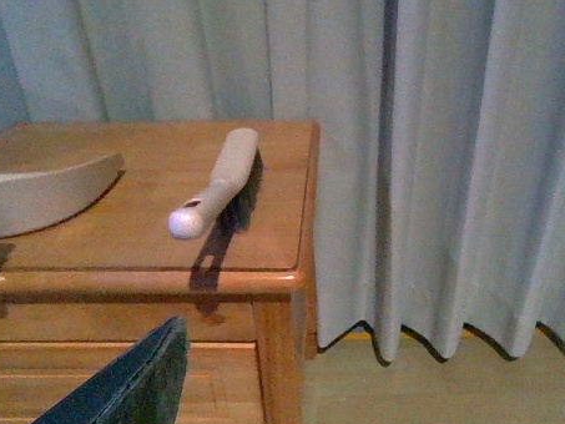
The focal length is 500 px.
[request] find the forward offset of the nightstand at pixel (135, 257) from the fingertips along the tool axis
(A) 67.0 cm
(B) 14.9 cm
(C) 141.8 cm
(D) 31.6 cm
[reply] (D) 31.6 cm
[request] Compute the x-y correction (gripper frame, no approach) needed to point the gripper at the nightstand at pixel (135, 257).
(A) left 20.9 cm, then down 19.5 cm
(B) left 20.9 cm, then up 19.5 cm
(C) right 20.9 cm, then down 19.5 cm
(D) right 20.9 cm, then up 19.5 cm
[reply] (A) left 20.9 cm, then down 19.5 cm
